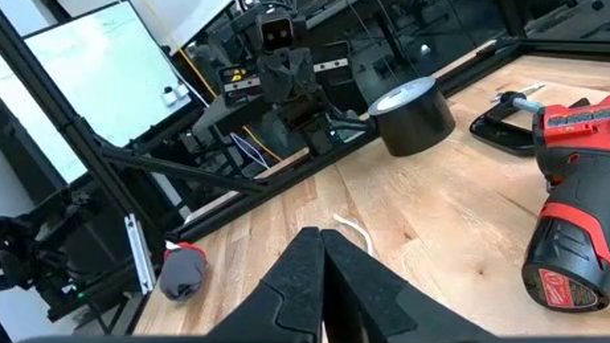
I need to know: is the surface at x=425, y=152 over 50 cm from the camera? Yep.
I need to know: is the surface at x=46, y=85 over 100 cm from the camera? Nope.
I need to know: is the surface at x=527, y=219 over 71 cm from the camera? Nope.
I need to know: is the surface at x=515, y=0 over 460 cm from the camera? Nope.
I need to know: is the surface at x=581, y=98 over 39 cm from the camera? Yep.
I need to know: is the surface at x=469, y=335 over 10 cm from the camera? Nope.
